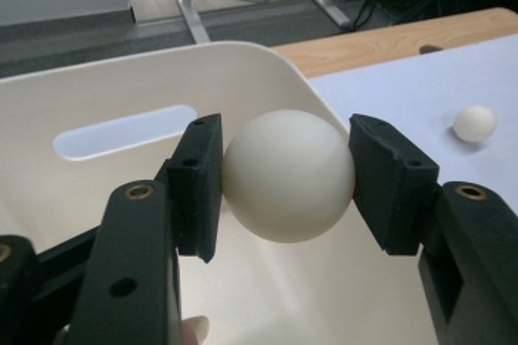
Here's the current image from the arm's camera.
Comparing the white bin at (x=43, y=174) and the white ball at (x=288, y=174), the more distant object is the white bin.
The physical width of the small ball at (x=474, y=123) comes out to 3.9 cm.
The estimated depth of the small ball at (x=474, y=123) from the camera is 33.3 cm.
